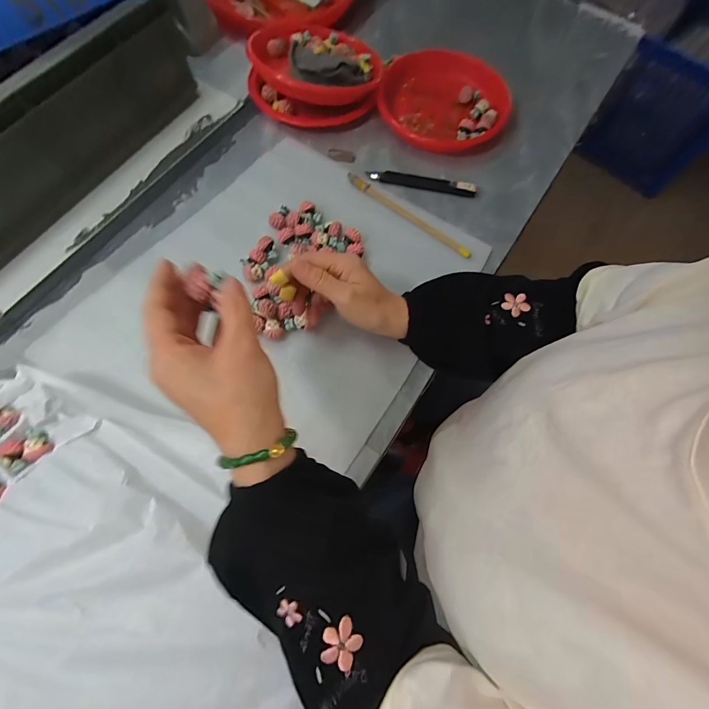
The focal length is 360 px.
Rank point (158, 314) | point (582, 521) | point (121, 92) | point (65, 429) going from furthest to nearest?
1. point (121, 92)
2. point (65, 429)
3. point (158, 314)
4. point (582, 521)

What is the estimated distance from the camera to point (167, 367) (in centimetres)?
19.7

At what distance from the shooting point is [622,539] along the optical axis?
0.164 m

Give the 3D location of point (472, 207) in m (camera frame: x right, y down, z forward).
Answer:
(0.151, -0.187, 0.457)

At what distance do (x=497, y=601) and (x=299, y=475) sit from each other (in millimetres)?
193

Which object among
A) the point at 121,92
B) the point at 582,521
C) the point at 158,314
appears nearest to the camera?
the point at 582,521

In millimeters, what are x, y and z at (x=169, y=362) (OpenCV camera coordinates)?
(-102, 4, 198)

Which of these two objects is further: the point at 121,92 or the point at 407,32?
the point at 407,32

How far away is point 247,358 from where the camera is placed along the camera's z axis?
20.4 cm

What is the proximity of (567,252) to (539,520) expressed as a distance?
1.746 metres

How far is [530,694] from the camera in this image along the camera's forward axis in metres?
0.156

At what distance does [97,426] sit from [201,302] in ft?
0.623

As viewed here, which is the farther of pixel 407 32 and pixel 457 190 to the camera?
pixel 407 32

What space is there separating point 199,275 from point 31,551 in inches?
10.47

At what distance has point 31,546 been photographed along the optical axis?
28.7 centimetres

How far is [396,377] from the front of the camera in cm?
37.5

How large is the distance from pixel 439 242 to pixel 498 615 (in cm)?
36.2

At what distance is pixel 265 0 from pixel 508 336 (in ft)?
2.115

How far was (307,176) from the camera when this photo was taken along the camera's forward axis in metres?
0.463

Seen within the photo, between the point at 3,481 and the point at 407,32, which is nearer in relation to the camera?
the point at 3,481

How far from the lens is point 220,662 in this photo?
0.264 metres

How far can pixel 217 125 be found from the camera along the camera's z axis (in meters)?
0.483

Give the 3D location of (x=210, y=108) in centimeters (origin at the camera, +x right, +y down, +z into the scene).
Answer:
(-20.4, -34.9, 50.8)
